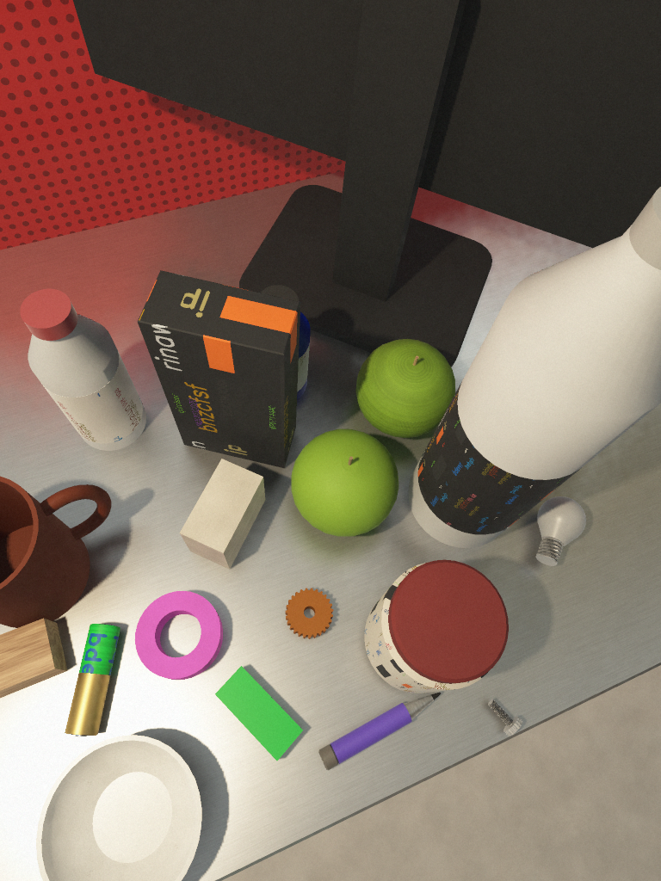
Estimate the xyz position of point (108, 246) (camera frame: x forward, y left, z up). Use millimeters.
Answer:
(577, 219, 191)

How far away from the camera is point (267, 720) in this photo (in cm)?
39.9

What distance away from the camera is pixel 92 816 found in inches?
14.85

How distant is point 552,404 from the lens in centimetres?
26.7

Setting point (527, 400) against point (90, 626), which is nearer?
point (527, 400)

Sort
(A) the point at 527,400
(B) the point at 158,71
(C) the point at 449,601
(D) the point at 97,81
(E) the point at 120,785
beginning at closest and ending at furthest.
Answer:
(A) the point at 527,400
(C) the point at 449,601
(E) the point at 120,785
(B) the point at 158,71
(D) the point at 97,81

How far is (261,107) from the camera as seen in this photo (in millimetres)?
461

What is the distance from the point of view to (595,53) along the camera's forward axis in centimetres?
34.2

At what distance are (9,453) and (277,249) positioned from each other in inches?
12.07

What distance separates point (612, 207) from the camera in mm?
418

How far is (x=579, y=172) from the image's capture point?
406mm

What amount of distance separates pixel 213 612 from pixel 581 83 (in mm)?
421

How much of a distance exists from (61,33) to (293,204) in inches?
9.74

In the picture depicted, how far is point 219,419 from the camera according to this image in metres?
0.432

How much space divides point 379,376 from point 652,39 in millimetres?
259

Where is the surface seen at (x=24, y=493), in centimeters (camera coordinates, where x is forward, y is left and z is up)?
(36.2, 18.9, -3.3)
